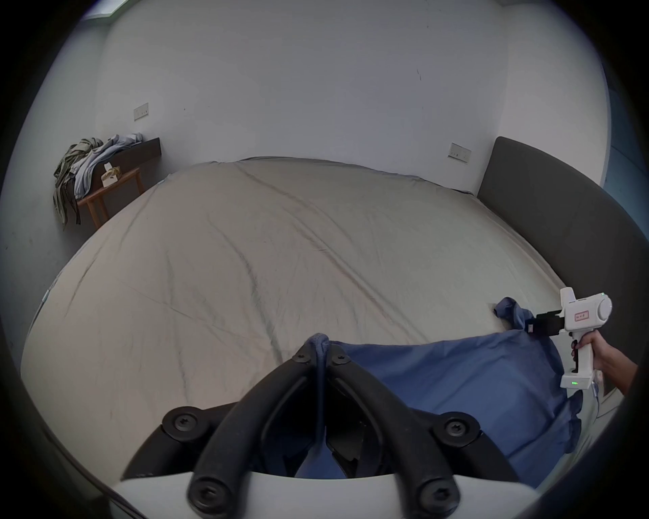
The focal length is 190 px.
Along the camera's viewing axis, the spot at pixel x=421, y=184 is 0.96 meters out.
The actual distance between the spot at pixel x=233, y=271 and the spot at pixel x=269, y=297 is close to 0.10 meters.
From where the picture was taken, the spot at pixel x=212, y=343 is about 0.22 meters away.
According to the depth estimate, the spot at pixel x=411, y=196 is 0.74 meters from the camera.
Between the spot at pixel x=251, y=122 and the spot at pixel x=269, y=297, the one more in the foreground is the spot at pixel x=269, y=297.
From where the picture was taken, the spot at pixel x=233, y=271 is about 0.33 meters away.
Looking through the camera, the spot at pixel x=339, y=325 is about 0.27 meters away.
